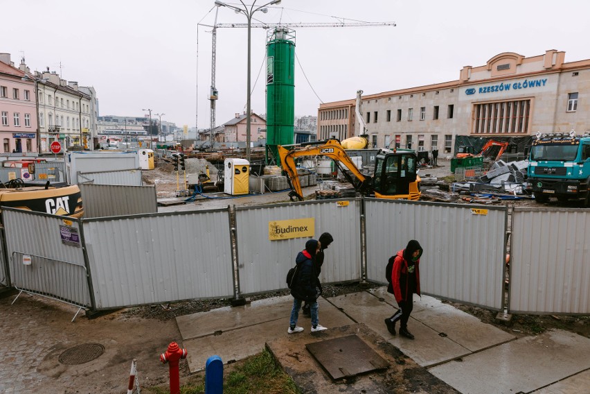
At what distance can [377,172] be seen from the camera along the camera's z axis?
15297 mm

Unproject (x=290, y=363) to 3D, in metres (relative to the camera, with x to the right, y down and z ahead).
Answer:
(-0.06, 2.14, 4.84)

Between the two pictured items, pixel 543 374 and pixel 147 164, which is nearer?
pixel 543 374

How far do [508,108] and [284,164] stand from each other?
32392 millimetres

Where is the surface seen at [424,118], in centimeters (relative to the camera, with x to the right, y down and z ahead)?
(1654, -1007, 4806)

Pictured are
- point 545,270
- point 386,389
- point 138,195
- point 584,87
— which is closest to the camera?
point 386,389

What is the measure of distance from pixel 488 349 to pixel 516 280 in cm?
132

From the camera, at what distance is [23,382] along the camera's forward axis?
4.78 m

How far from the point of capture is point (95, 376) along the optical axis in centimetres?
491

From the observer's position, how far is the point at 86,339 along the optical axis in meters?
5.85

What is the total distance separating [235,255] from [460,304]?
166 inches

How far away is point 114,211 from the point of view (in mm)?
12984

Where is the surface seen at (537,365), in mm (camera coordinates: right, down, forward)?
(3170, 2208, 4914)

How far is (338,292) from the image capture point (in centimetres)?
752

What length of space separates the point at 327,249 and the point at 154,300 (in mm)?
3300

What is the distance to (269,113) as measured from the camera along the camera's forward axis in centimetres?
3475

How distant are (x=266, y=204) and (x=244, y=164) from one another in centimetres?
1564

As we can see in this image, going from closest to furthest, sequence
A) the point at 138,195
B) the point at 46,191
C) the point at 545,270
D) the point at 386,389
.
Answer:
1. the point at 386,389
2. the point at 545,270
3. the point at 46,191
4. the point at 138,195

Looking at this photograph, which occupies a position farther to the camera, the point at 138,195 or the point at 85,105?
the point at 85,105

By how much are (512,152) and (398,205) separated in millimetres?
36478

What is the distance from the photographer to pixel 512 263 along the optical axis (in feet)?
19.6

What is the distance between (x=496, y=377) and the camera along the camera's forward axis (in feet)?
15.4

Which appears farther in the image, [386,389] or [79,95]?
[79,95]
